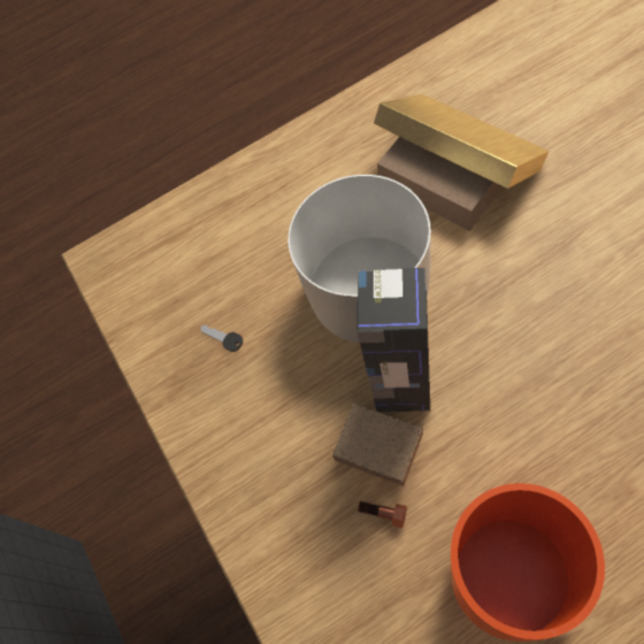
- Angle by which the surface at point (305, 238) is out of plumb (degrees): 1
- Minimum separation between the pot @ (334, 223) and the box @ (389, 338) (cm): 1.6
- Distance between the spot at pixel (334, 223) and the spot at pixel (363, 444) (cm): 20.7
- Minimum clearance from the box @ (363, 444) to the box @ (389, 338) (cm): 0.4
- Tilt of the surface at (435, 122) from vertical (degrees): 54
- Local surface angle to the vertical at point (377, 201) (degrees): 1
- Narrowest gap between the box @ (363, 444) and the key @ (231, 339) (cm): 12.6
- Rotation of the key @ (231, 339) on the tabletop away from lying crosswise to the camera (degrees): 30
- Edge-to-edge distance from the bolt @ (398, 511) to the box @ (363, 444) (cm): 1.6
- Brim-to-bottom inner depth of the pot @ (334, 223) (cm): 9.4
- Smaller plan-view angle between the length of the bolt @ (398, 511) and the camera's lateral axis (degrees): 15
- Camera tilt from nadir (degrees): 27
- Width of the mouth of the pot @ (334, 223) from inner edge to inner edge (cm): 11.5
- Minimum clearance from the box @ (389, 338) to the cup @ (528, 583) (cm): 9.8
